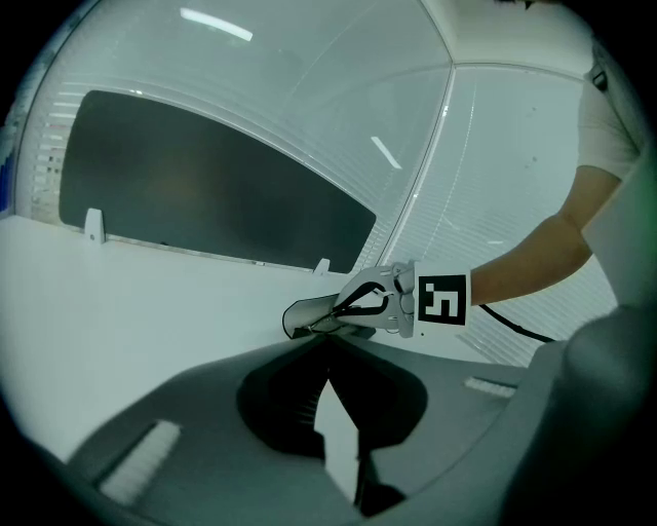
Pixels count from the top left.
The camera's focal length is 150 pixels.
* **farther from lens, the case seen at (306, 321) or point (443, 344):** Point (443, 344)
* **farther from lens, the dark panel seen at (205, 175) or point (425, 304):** The dark panel seen at (205, 175)
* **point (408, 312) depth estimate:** 17 centimeters
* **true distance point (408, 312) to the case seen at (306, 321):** 15 centimeters
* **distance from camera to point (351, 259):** 53 centimeters
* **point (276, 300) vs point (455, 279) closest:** Point (455, 279)
